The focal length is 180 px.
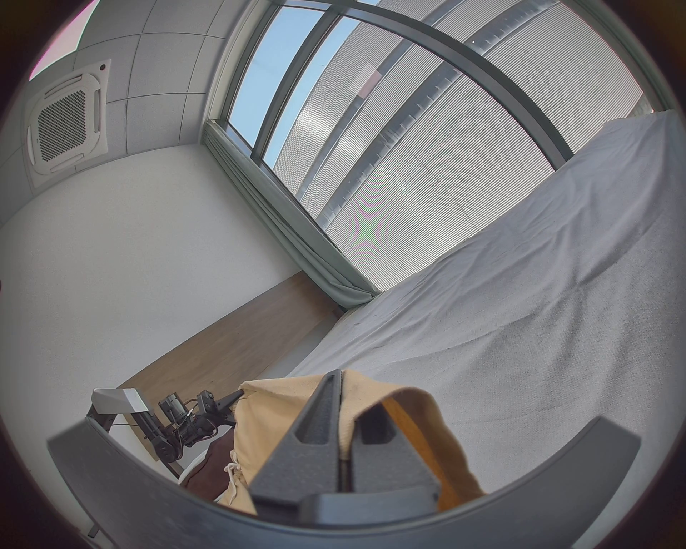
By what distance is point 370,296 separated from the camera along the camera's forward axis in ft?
3.950

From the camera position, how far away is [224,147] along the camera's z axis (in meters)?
1.340

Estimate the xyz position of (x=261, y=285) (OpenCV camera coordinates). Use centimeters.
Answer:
(-54.7, 7.0, 120.6)

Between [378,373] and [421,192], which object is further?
[421,192]

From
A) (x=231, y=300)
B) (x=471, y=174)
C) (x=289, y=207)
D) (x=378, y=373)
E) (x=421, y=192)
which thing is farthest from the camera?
(x=289, y=207)

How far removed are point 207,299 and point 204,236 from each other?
0.491 metres

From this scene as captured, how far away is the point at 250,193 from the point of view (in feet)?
4.449

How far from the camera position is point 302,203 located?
137.8 centimetres

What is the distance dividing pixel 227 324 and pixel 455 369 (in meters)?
1.098

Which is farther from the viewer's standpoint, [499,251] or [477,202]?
[477,202]

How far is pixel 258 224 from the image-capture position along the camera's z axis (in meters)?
1.442

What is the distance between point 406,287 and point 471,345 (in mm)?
615

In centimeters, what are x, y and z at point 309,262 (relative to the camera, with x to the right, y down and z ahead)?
(-23.1, -9.2, 130.0)

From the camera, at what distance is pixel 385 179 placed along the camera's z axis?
981mm

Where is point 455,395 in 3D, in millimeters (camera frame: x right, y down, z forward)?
(151, 158, 194)

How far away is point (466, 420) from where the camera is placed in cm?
15.0

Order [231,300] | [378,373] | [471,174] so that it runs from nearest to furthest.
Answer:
[378,373]
[471,174]
[231,300]

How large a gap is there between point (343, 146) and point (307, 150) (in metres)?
0.318

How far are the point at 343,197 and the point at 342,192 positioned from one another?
1.47 inches

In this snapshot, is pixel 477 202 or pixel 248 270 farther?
pixel 248 270

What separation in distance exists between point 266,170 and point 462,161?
1498 mm

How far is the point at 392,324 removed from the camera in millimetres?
587

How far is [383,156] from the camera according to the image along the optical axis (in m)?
0.932
